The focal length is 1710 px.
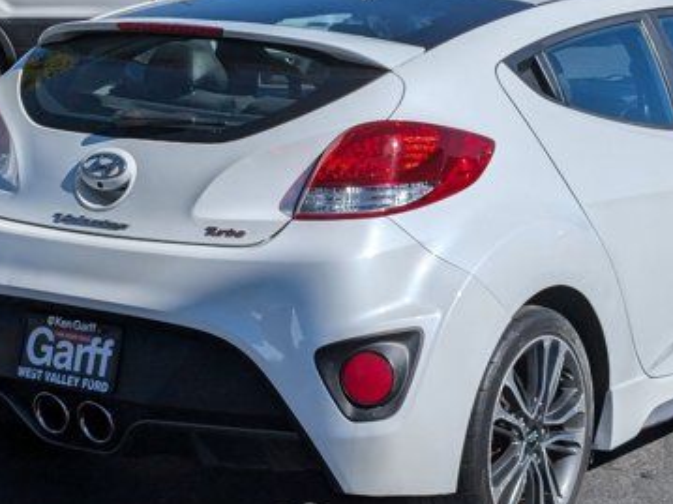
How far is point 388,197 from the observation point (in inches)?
162

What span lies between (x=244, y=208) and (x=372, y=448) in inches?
26.1

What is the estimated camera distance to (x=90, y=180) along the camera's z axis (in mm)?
4397

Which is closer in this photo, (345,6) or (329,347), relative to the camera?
(329,347)

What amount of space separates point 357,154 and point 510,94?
0.60 m

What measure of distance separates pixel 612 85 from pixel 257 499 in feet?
5.24

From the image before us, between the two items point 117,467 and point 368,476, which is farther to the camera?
point 117,467

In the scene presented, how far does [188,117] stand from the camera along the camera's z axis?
4.42 metres

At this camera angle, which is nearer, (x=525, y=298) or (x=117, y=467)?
(x=525, y=298)

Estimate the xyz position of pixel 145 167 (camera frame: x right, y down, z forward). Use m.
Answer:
(-0.49, -0.21, 4.35)

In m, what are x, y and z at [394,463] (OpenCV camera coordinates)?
(0.14, 0.50, 4.05)

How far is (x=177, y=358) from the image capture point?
165 inches

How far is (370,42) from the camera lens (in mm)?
4473

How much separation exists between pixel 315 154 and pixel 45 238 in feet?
2.49

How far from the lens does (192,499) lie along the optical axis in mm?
5017

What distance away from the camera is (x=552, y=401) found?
4554 mm

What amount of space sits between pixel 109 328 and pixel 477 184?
0.99 metres

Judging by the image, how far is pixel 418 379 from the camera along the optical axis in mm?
4042

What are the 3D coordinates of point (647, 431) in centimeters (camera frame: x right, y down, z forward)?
(103, 60, 567)

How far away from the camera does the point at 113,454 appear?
4.35m

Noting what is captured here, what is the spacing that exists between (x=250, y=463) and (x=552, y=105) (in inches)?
51.8
